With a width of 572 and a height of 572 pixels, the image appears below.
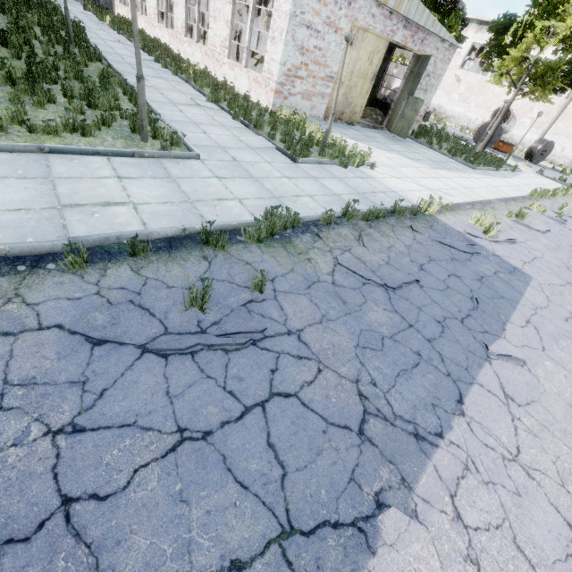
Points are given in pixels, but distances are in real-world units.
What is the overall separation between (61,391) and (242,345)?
65.3 inches

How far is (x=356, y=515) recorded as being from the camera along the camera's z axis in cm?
235

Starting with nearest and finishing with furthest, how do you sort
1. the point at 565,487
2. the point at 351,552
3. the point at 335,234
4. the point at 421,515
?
the point at 351,552 < the point at 421,515 < the point at 565,487 < the point at 335,234

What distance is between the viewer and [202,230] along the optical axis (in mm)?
4305

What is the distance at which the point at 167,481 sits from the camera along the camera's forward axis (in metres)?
2.20

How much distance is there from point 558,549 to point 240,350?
3.43 metres

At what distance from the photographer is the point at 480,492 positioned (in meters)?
2.76

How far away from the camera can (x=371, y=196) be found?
8312mm

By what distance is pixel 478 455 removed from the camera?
3039mm

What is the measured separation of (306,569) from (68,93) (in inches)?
436

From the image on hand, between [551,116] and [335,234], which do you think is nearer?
[335,234]

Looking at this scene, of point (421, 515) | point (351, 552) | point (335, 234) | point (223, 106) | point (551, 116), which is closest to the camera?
point (351, 552)

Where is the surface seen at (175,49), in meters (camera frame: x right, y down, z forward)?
(-7.82, -16.75, 20.27)

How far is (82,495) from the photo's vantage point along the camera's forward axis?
6.62ft

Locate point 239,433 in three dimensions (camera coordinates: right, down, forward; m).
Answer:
(-0.42, 1.33, 2.59)

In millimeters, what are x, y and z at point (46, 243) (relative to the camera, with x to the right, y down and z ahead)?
(-2929, -520, 3504)

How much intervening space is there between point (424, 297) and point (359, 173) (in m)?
6.13

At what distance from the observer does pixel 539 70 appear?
1795cm

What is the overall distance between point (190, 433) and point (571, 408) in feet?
16.3

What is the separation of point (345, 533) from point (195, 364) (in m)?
1.95

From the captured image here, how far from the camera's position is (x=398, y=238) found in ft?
21.7

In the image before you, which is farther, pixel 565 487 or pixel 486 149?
pixel 486 149
